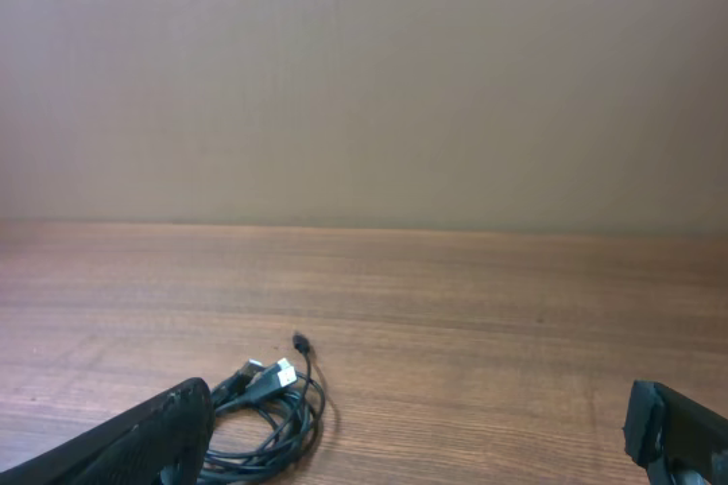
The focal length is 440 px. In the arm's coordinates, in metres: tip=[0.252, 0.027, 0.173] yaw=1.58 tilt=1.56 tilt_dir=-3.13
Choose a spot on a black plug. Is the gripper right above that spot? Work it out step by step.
Black plug: at (301, 342)
Going straight down, the gripper lands: below the image
Gap right in the image ≈ -0.124 m
Gap up in the image ≈ 0.246 m
Image right, in the arm's axes = (cos(yaw), sin(yaw)) = (cos(1.58), sin(1.58)) = (-0.009, 1.000)
Image up, in the arm's axes = (-sin(yaw), cos(yaw)) = (-1.000, -0.009)
Move = gap right * image right + gap up * image up = -0.124 * (-0.009, 1.000) + 0.246 * (-1.000, -0.009) = (-0.245, -0.126) m
Goal = tip + move = (0.252, 0.027) + (-0.245, -0.126) = (0.007, -0.099) m
Distance to move = sqrt((-0.245)^2 + (-0.126)^2) = 0.276 m
Lined up (within 0.02 m)? 0.276 >= 0.02, so no
